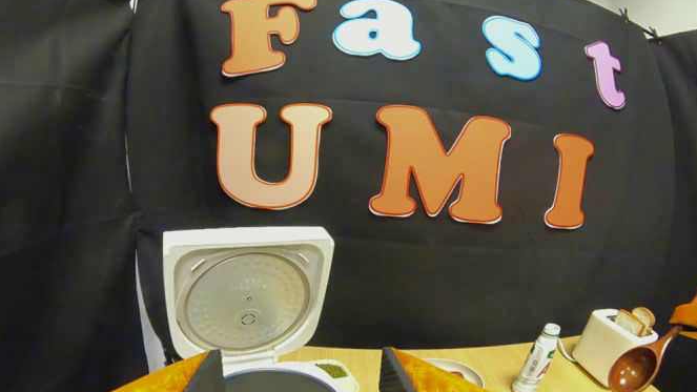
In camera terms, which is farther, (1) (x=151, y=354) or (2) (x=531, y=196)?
(1) (x=151, y=354)

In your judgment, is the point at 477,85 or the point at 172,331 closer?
the point at 172,331

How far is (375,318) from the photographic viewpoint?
2.715ft

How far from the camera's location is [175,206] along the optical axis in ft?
2.856

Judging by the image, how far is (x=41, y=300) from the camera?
17.86 inches

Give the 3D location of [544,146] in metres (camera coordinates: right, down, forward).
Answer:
(0.515, -0.151, 0.765)

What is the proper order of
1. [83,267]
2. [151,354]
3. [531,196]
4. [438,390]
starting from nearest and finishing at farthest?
1. [438,390]
2. [83,267]
3. [531,196]
4. [151,354]

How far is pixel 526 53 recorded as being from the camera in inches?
28.54

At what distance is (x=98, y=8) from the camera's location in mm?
602

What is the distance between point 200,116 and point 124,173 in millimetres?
301

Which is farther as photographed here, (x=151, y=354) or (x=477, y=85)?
(x=151, y=354)

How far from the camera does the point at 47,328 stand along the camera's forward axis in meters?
0.453

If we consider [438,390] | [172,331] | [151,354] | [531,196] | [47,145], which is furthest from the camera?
[151,354]

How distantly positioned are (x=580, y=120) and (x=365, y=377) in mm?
937

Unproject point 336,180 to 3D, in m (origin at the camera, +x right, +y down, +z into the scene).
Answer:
(-0.027, -0.043, 0.802)

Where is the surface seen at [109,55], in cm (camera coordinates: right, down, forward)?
(-65.9, -48.1, 70.4)

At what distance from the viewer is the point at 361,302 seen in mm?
823

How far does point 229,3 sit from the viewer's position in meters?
0.782

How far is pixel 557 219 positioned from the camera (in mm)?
792

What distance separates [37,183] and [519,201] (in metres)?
1.123

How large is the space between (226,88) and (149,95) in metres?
0.258

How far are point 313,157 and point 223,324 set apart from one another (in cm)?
49.6

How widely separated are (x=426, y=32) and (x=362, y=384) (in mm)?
948
